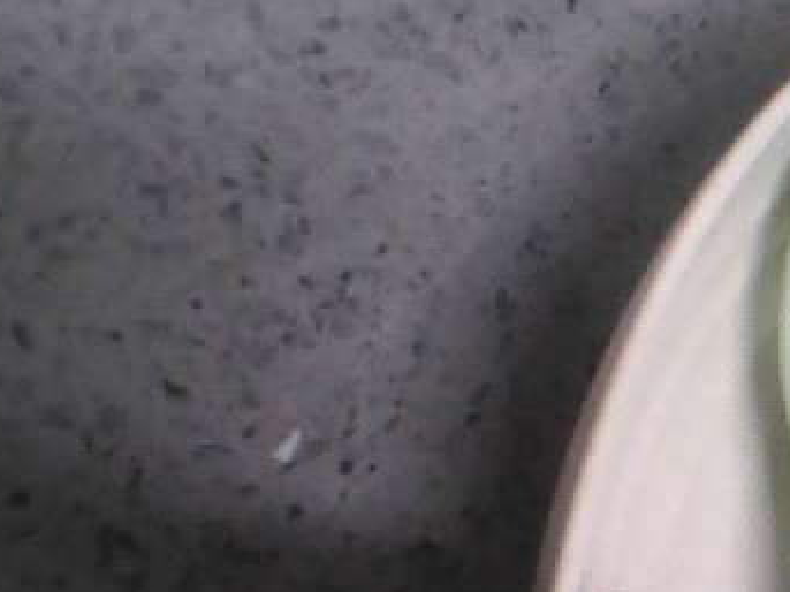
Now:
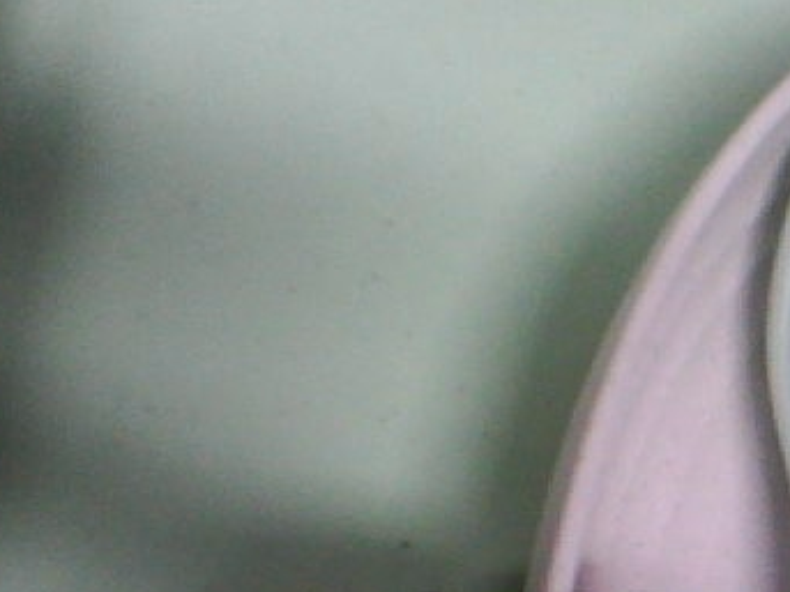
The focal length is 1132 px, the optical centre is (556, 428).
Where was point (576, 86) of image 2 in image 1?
out of view
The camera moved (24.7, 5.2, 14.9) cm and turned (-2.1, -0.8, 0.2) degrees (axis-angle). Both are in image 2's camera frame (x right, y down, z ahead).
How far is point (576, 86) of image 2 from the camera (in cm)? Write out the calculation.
Match in image 1: out of view, so can't triangulate
Estimated depth ≈ 14.5 cm
